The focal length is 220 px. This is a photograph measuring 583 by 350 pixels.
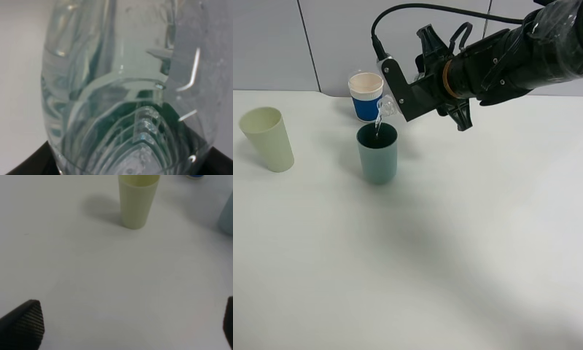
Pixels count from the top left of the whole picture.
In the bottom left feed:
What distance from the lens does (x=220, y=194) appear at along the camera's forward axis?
0.528m

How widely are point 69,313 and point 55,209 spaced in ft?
0.833

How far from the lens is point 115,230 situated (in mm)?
451

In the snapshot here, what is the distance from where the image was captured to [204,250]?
1.374 feet

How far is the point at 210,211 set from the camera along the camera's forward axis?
490mm

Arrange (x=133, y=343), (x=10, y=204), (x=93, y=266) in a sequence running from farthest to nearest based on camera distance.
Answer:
(x=10, y=204), (x=93, y=266), (x=133, y=343)

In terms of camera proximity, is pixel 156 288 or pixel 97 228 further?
pixel 97 228

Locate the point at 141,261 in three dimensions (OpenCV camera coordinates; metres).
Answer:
(0.046, 0.001, 0.401)

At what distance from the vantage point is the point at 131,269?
389mm

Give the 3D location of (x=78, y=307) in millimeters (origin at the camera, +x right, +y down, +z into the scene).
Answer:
(-58, 72, 342)

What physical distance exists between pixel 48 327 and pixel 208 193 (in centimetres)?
45.8

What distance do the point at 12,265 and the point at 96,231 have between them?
0.166 m

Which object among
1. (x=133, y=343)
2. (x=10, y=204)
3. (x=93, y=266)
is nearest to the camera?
(x=133, y=343)

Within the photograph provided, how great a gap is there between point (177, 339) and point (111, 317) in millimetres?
98

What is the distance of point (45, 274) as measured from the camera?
38.2 cm

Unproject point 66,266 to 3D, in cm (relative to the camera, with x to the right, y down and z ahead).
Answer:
(-8.9, 1.0, 39.3)

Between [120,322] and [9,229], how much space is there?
0.974ft

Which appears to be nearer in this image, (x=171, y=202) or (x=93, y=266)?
(x=93, y=266)

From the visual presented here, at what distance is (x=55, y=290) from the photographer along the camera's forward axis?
36.2 cm

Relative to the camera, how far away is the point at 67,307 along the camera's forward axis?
13.48 inches

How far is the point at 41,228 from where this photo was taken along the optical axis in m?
0.452

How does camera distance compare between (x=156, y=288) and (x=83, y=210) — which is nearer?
(x=156, y=288)

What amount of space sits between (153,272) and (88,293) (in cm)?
11.8
